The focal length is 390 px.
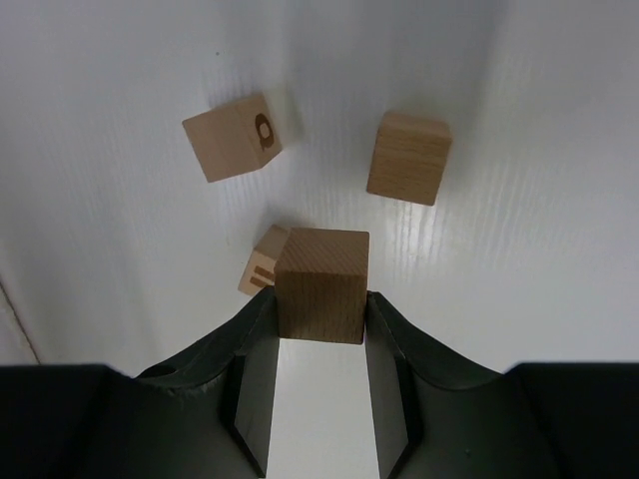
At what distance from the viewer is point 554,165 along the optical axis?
17.4cm

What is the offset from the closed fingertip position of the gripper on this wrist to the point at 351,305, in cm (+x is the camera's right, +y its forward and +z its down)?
(1.1, -2.3, -0.2)

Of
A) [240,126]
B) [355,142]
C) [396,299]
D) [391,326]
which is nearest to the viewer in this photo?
[391,326]

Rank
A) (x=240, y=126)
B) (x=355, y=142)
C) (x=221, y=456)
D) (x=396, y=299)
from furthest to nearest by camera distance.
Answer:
(x=396, y=299)
(x=355, y=142)
(x=240, y=126)
(x=221, y=456)

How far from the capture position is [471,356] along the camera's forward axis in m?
0.234

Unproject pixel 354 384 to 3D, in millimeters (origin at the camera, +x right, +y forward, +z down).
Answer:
(19, 266, 95)

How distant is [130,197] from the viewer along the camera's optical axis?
0.232 metres

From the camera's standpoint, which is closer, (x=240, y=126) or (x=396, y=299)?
(x=240, y=126)

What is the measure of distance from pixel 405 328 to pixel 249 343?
4.0 centimetres

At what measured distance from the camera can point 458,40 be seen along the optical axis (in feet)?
0.524

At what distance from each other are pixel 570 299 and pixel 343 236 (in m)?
0.139

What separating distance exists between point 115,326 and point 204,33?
21.8 cm

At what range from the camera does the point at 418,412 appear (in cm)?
6.4

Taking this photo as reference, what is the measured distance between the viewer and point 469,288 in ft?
0.698

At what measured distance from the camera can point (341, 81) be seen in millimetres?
177

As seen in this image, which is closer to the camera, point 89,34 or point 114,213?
point 89,34

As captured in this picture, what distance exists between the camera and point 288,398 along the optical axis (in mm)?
287

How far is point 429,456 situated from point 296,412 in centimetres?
25.2

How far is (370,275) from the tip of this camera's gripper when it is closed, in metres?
0.079

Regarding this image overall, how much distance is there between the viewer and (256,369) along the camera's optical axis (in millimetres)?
95

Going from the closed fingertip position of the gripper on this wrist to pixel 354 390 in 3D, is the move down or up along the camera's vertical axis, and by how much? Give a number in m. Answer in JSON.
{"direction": "down", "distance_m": 0.079}

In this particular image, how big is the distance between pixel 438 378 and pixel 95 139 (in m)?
0.227

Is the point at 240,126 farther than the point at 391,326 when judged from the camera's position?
Yes

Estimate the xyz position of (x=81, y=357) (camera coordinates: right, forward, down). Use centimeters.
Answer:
(-20.0, 31.7, 9.3)

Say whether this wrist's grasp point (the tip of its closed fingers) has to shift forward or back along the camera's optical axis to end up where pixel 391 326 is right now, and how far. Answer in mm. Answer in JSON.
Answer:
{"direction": "back", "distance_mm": 45}

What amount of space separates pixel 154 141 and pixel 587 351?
10.42 inches

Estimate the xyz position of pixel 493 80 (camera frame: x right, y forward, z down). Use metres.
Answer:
(0.070, 0.164, -0.069)
